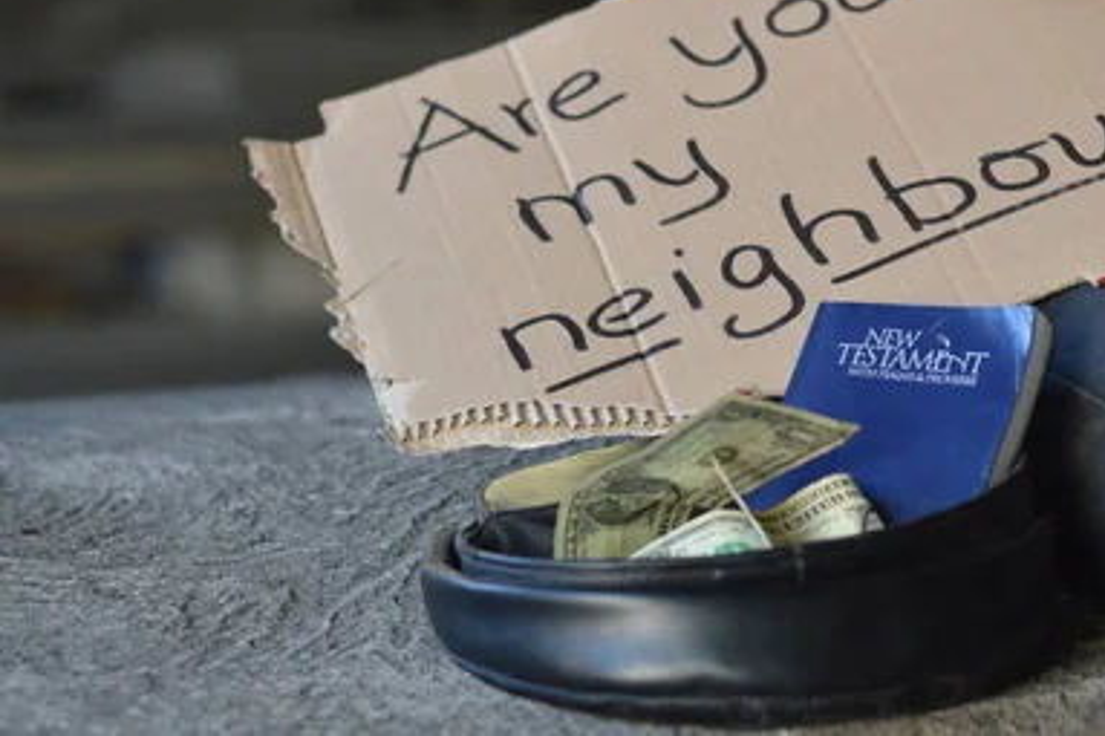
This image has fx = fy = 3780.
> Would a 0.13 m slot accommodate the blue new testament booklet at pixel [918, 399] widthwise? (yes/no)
Yes.
